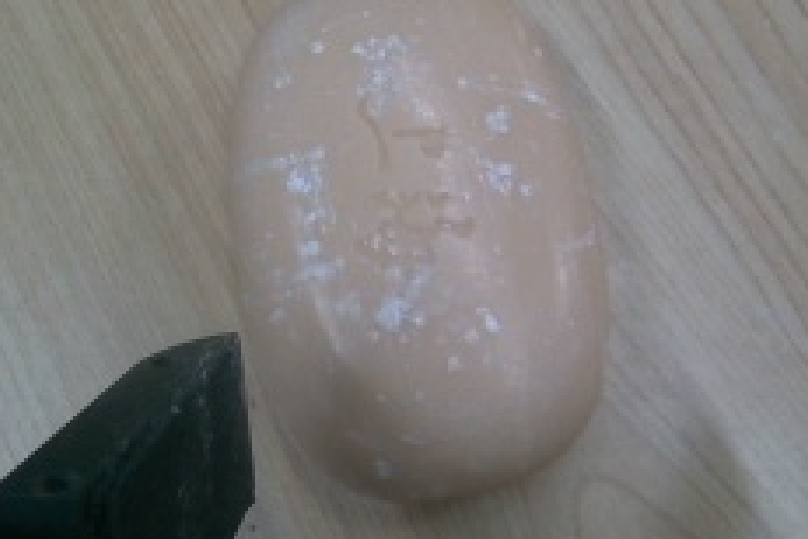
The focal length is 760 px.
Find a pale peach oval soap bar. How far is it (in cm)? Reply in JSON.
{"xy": [421, 253], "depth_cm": 11.0}
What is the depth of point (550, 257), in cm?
11.3
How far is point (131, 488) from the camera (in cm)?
6.7
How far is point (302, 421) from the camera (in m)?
0.113
